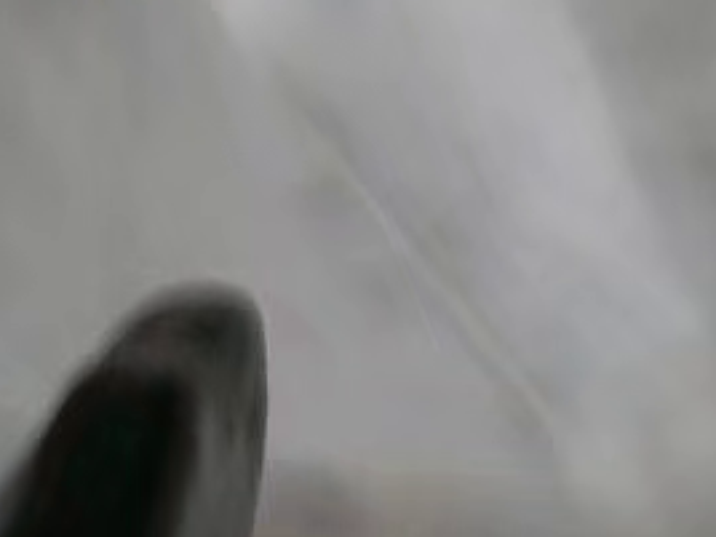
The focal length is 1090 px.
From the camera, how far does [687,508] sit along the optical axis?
2.145 feet

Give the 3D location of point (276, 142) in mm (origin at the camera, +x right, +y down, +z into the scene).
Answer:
(-56, -85, 747)

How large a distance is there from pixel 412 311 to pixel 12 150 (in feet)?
1.079

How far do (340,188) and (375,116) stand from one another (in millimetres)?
55

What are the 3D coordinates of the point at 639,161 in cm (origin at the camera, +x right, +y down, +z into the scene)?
(18.5, -6.9, 70.8)

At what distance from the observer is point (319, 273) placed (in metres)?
0.716

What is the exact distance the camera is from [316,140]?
741 mm

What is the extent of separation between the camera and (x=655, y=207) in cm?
69.9

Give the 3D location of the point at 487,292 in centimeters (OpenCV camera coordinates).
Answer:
(8.3, 1.6, 69.5)

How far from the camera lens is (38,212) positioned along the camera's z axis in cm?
78.6

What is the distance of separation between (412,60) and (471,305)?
0.578 feet

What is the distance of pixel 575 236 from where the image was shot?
69.8cm

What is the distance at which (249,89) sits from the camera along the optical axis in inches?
30.04

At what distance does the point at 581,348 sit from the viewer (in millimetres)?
681

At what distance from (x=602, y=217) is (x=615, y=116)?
2.81 inches

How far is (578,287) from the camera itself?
69.0cm
